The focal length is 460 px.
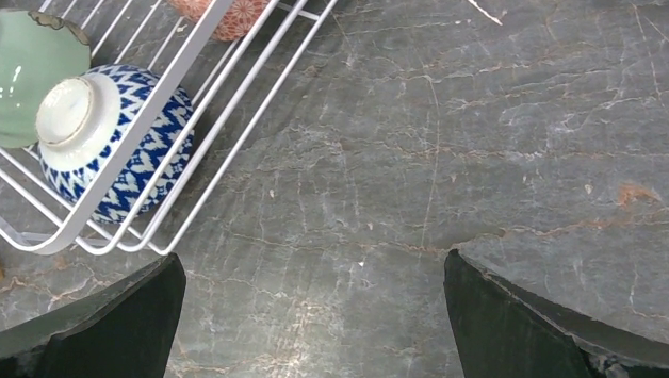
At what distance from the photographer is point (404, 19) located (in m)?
0.33

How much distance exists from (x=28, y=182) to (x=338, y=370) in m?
0.31

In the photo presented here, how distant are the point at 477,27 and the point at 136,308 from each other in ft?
0.93

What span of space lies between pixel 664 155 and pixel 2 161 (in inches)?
19.63

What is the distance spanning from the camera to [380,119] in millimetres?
309

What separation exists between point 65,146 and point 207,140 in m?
0.09

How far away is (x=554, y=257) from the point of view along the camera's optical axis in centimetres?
25.0

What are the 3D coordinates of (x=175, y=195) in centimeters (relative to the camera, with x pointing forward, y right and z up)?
(30.3, -10.6, -0.4)

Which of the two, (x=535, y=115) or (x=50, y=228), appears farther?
(x=50, y=228)

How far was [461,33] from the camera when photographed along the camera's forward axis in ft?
1.03

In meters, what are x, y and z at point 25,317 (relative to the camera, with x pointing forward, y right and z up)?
(0.336, -0.237, -0.099)

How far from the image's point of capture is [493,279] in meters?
0.12

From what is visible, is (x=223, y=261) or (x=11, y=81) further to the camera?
(x=11, y=81)

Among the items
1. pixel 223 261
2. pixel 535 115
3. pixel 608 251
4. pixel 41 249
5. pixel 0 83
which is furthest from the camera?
pixel 0 83

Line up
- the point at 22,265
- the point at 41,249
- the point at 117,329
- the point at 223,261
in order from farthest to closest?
the point at 22,265 → the point at 223,261 → the point at 41,249 → the point at 117,329

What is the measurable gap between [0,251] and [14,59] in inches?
6.19

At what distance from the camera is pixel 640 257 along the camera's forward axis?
23.9cm

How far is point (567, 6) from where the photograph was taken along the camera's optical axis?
299 mm

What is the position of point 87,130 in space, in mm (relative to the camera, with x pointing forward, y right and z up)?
(276, -150, 36)

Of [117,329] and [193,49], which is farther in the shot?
[193,49]

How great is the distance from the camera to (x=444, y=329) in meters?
0.25

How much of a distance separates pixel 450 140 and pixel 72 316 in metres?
0.24

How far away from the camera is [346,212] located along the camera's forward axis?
293 millimetres
